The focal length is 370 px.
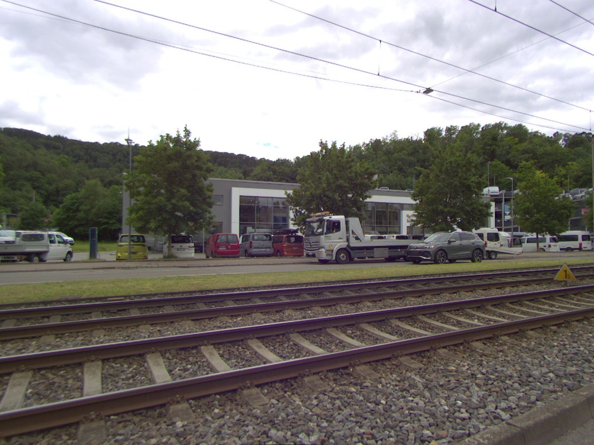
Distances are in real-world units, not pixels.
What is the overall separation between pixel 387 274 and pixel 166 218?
15.5 metres

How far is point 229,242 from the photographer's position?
83.2 feet

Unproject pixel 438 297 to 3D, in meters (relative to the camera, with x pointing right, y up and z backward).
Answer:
(3.10, -1.59, -8.12)

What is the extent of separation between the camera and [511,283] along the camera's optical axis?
10.3 meters

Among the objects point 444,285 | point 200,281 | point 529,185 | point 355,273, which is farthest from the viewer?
point 529,185

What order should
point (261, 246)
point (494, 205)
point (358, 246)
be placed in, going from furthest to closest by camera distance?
point (494, 205)
point (261, 246)
point (358, 246)

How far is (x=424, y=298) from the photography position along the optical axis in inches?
307

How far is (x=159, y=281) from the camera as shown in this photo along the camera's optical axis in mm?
8732

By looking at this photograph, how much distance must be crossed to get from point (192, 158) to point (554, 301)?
57.0 ft

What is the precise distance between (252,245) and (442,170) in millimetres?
16067

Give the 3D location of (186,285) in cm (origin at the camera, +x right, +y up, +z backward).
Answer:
(-260, -143, -851)

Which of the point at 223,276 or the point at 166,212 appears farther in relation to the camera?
the point at 166,212

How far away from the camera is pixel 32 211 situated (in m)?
68.7

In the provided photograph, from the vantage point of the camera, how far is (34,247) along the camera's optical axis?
21.1 metres

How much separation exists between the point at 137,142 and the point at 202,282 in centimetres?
1478

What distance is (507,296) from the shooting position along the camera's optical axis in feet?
26.9

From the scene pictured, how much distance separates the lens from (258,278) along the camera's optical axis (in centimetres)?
985

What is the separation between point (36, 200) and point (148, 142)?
63732 millimetres

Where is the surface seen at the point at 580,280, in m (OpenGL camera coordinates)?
(8.39, -1.65, -11.05)

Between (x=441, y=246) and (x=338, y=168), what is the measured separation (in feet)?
30.7

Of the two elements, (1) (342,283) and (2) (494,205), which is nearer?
(1) (342,283)

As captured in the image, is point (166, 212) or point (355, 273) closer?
point (355, 273)

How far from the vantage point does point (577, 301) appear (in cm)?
820
